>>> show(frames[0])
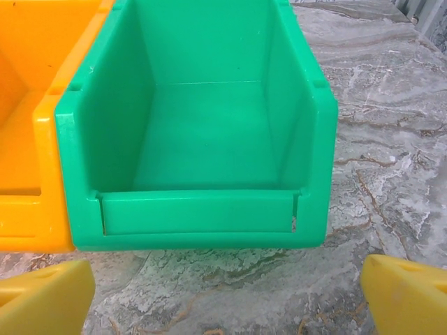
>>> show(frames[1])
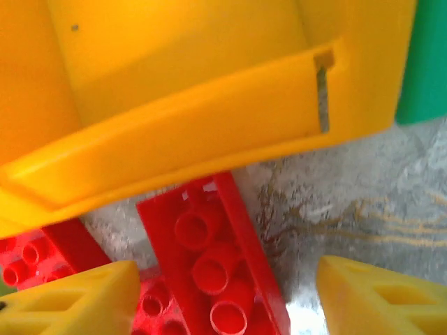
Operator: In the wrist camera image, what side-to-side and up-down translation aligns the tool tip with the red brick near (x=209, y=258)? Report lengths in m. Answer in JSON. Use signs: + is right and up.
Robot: {"right_m": -0.006, "up_m": 0.005}
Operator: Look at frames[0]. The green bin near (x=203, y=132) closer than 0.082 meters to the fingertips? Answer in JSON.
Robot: {"estimate": false}
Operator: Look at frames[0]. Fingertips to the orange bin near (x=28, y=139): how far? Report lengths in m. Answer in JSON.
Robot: {"estimate_m": 0.205}
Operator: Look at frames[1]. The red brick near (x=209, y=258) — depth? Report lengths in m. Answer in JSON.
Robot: {"estimate_m": 0.092}
